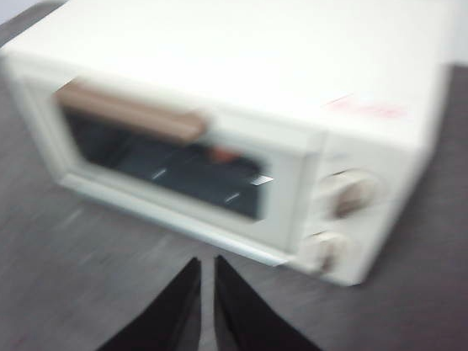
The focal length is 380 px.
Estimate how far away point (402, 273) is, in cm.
38.7
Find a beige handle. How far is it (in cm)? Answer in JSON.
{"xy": [183, 128], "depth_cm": 27.1}
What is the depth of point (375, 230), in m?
0.289
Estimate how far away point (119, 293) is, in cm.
39.5
